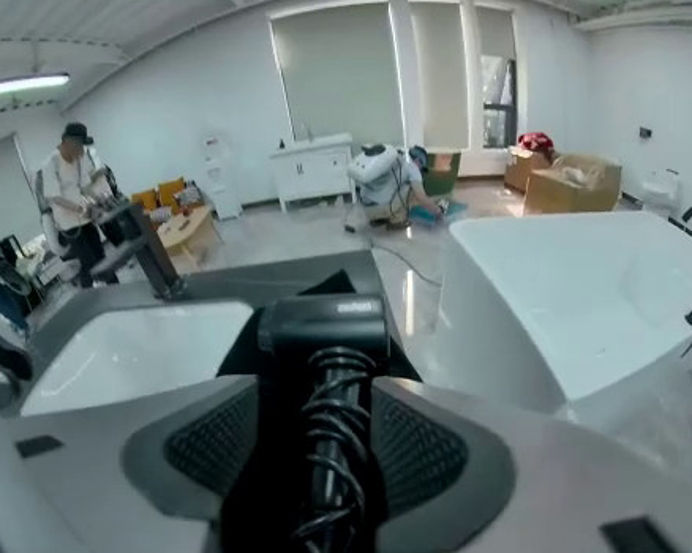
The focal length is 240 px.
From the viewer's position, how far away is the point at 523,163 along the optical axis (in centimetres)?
252.4

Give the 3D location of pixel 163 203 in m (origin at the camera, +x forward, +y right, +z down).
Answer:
(2.994, -2.859, -1.146)

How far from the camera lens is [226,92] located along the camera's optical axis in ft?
7.873

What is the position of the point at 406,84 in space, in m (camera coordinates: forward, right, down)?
(2.587, 0.875, -2.508)

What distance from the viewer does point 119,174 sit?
271.1 cm

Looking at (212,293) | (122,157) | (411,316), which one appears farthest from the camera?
(122,157)

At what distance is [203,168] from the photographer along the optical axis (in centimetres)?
293.3

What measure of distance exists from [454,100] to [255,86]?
275.3 centimetres

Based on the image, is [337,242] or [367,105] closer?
[337,242]

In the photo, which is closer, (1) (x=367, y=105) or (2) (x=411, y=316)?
(2) (x=411, y=316)

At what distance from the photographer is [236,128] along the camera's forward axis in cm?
269.9

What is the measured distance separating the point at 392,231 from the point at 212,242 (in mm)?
1901

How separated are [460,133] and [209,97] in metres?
3.612

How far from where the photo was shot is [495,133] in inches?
125.47

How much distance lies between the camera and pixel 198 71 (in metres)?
2.154

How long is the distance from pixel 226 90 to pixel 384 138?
2.273 metres

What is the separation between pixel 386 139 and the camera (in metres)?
3.035

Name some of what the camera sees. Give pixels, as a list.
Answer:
- person (70,188)
